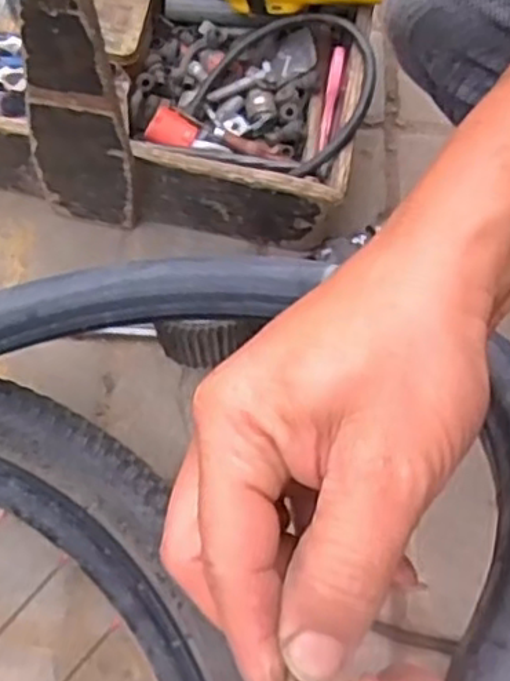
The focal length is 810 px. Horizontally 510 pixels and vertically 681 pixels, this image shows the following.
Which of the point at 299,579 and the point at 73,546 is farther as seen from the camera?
the point at 73,546

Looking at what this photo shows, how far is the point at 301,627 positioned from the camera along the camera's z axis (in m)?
0.225

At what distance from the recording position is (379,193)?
64.2 centimetres

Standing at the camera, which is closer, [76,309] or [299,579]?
[299,579]

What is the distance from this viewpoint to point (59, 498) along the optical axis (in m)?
0.502

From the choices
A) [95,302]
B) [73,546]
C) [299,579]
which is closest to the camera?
[299,579]

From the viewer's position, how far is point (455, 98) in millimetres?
416

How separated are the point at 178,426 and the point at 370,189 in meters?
0.238

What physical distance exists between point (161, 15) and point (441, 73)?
1.026 feet

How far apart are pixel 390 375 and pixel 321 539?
1.76 inches

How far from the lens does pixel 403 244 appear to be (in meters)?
0.240

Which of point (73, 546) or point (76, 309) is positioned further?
point (73, 546)

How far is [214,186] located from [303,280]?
0.139 m

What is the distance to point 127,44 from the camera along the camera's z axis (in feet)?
1.956

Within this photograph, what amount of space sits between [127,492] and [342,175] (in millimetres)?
245

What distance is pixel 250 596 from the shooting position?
0.224 meters

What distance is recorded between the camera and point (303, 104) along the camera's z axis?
0.615m

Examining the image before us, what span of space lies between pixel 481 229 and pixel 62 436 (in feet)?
1.072

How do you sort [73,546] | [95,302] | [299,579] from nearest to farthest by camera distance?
1. [299,579]
2. [95,302]
3. [73,546]

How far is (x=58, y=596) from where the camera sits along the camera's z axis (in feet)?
1.784

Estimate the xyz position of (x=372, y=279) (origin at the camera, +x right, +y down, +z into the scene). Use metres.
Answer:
(0.033, -0.018, 0.235)

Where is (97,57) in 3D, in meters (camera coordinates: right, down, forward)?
(-0.082, -0.149, 0.401)

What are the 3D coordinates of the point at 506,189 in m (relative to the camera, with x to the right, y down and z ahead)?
(0.073, -0.045, 0.243)
